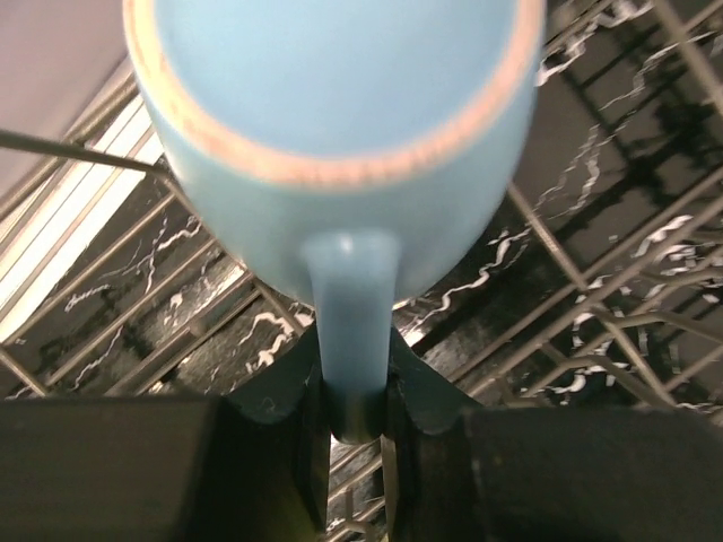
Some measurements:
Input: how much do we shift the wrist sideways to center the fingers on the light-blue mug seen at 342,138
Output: left by 0.1 centimetres
